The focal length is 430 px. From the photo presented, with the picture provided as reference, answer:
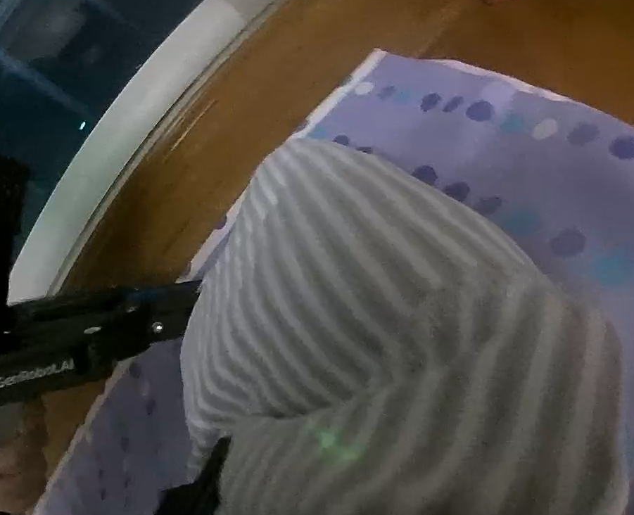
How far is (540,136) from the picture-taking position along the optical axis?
0.151 metres

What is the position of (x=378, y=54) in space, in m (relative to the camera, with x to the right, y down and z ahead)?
(0.040, -0.141, 0.271)

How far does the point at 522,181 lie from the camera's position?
0.493ft

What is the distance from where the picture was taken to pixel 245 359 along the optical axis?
0.114 m

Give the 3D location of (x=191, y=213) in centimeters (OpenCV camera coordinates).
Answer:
(-8.7, -3.2, 29.3)

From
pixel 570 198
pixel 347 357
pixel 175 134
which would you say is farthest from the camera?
pixel 175 134

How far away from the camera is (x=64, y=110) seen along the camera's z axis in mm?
320

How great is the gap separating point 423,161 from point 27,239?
360mm

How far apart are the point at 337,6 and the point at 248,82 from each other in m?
0.080

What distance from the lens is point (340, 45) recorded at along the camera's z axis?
0.893 ft

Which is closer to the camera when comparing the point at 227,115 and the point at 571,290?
the point at 571,290

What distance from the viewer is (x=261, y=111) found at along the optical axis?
278 mm

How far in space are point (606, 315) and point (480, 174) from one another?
85 mm

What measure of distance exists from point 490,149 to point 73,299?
8.51 inches

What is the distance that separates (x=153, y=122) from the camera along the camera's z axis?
13.75 inches

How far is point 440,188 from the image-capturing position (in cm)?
18.3

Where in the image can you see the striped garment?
(373,298)

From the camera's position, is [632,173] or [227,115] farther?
[227,115]
